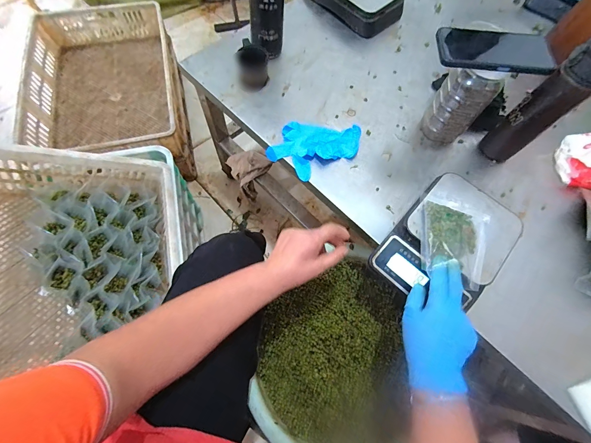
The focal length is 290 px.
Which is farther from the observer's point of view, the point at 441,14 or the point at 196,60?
the point at 441,14

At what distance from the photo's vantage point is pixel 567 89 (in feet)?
1.364

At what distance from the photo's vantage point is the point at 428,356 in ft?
1.112

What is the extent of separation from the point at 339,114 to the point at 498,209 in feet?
1.083

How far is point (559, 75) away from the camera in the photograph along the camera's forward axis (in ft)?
1.370

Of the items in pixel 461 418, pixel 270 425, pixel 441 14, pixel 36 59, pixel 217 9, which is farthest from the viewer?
pixel 217 9

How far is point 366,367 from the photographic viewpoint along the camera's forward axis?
1.746 feet

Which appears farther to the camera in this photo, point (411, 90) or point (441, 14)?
point (441, 14)

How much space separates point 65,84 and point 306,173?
98.6 centimetres

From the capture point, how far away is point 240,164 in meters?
0.783

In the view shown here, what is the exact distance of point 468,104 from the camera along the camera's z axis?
0.482m

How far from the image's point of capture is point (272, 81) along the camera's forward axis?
0.600m

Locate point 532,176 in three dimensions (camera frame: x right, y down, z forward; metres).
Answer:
(0.451, -0.085, 0.549)

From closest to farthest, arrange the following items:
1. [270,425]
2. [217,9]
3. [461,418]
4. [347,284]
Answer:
[461,418], [270,425], [347,284], [217,9]

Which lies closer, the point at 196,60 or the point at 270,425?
the point at 270,425

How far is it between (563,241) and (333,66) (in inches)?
21.75

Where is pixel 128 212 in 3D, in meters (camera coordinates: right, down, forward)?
(-0.383, -0.021, 0.659)

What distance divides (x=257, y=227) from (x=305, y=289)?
424mm

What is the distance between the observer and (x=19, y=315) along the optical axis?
1.843ft

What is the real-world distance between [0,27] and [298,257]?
173.2 cm

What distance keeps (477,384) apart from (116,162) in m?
0.941

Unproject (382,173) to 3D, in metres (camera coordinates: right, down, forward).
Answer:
(0.161, -0.090, 0.533)

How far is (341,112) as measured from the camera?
23.04 inches
